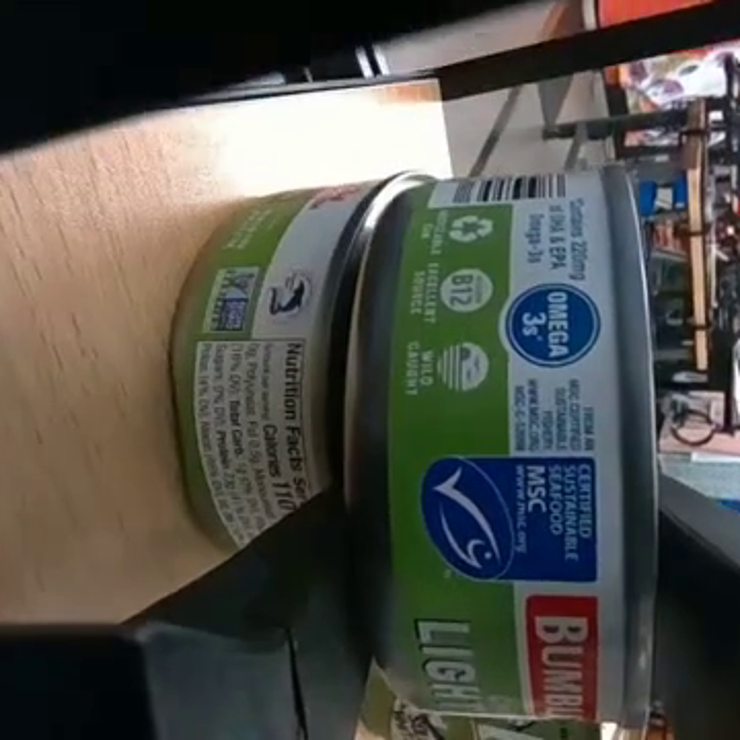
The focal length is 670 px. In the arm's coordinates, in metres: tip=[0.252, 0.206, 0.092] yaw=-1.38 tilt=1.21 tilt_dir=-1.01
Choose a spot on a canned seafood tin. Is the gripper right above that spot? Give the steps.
Canned seafood tin: pixel (498, 391)
Spot straight below the gripper: (213, 473)
Error right in the image ≈ -0.024 m (as if seen from straight overhead; perspective puts the point's pixel right of the landing spot)
Error up in the image ≈ 0.017 m
Image right, in the arm's axes = (cos(yaw), sin(yaw)) = (cos(-1.38), sin(-1.38)) = (0.190, -0.982)
Image up, in the arm's axes = (-sin(yaw), cos(yaw)) = (0.982, 0.190)
Move = error right × image right + error up × image up = -0.024 × (0.190, -0.982) + 0.017 × (0.982, 0.190) = (0.012, 0.027) m
New position = tip + move = (0.252, 0.206) + (0.012, 0.027) = (0.264, 0.233) m
Length of the move = √(0.012² + 0.027²) = 0.030 m
Lined up (within 0.02 m)? 0.030 ≥ 0.02, so no
